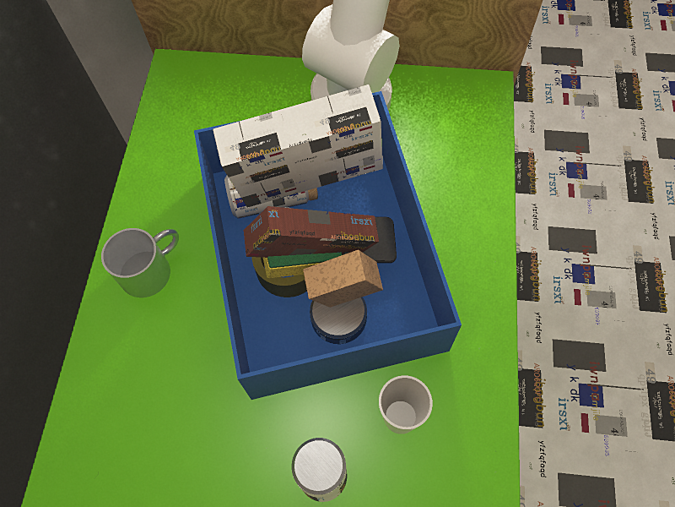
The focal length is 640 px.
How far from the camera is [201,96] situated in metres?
1.162

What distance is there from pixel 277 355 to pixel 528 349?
3.801 feet

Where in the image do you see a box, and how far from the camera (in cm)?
(308,232), 83.8 cm

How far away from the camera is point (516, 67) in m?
1.162

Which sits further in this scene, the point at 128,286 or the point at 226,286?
the point at 128,286

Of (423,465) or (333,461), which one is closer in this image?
(333,461)

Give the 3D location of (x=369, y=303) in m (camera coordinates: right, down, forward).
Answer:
(0.050, 0.077, 0.979)

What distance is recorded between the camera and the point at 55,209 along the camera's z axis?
48.74 inches

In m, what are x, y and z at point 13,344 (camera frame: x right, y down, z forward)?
(-0.577, 0.161, 1.132)

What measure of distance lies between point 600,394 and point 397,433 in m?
1.169

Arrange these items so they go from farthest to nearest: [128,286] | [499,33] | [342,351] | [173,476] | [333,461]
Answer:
[499,33]
[128,286]
[173,476]
[342,351]
[333,461]

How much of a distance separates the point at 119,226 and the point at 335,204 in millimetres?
359

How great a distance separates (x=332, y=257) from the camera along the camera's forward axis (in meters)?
0.907

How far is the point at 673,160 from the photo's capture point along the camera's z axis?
2.159 meters

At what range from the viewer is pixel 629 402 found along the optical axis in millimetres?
1818

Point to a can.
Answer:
(339, 320)

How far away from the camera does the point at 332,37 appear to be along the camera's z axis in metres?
0.993

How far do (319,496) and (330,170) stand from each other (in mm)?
449

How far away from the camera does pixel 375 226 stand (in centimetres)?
89.9

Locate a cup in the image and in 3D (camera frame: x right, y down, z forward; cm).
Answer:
[405, 404], at (9.7, 21.6, 91.1)
